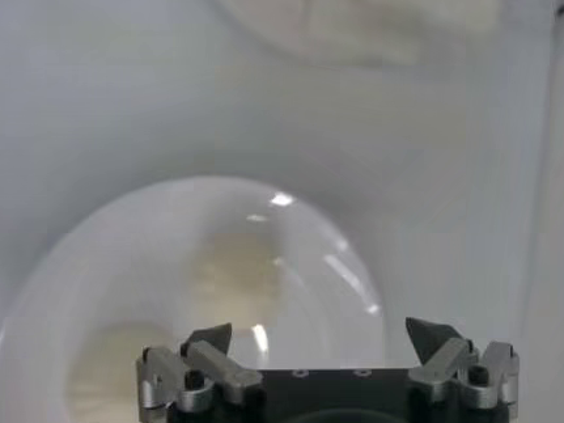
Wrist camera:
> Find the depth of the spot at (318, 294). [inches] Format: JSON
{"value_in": 15.7}
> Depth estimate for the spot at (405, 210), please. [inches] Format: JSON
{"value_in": 17.4}
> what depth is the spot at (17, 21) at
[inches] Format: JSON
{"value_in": 13.2}
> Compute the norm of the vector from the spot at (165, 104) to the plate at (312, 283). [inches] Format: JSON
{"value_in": 8.0}
